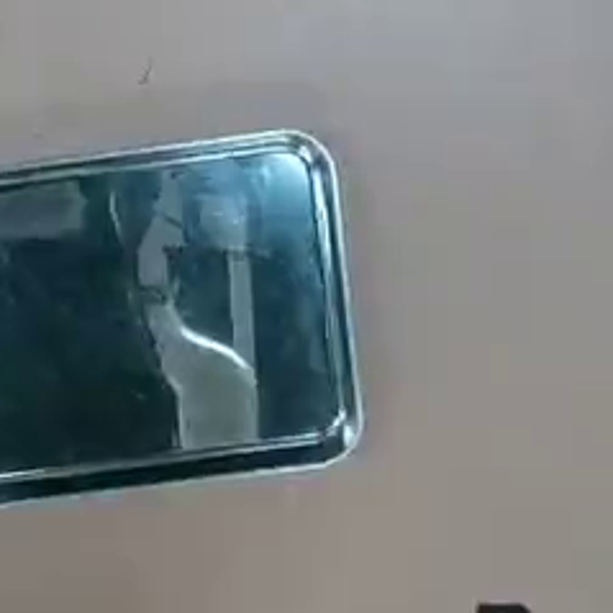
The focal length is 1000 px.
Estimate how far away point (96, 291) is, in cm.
59.5
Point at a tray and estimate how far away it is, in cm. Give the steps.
Position in the image: (119, 311)
Edges: (104, 155), (143, 486)
Apparent size = sqrt((143 - 104)^2 + (486 - 155)^2) = 333 px
True size ≈ 20.4 cm
Distance from the camera = focal length * true size / apparent size = 1000 * 20.4 / 333 = 61.3 cm
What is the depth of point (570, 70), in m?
0.584
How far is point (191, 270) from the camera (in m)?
0.595
